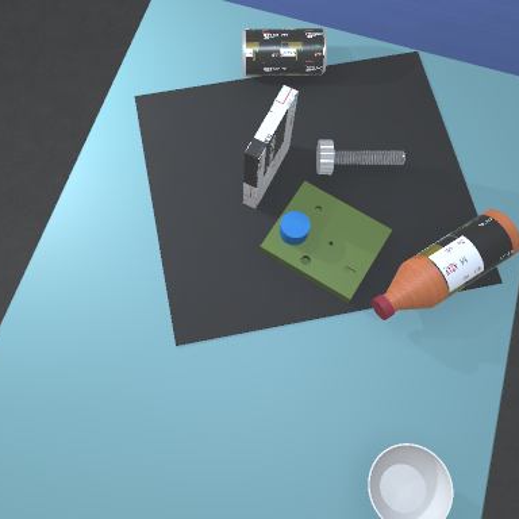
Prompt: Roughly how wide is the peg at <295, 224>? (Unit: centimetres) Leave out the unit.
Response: 4

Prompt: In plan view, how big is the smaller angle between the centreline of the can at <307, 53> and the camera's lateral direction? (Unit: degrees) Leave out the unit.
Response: 2

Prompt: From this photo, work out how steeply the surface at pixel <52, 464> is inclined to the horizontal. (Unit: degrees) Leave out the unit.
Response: 0

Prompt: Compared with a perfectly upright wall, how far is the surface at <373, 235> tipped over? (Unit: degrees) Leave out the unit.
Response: 90

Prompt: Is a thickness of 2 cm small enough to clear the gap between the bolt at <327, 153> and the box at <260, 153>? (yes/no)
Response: yes

